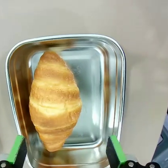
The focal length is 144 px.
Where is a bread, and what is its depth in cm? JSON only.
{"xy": [55, 101], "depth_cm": 16.2}
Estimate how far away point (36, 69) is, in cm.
17.0
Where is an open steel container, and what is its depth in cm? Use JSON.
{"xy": [119, 79], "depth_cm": 15.2}
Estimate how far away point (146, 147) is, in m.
0.243
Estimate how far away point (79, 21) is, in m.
0.174
